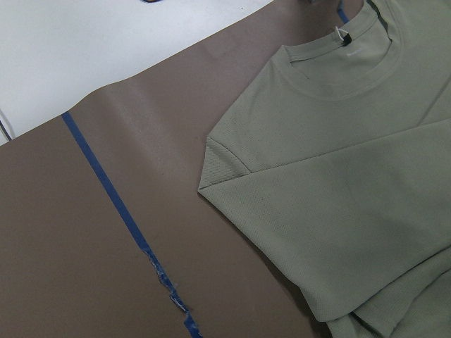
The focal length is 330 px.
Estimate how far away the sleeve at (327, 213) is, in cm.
38.5
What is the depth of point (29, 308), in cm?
34.8
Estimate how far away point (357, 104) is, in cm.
43.8
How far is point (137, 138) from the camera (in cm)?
40.6
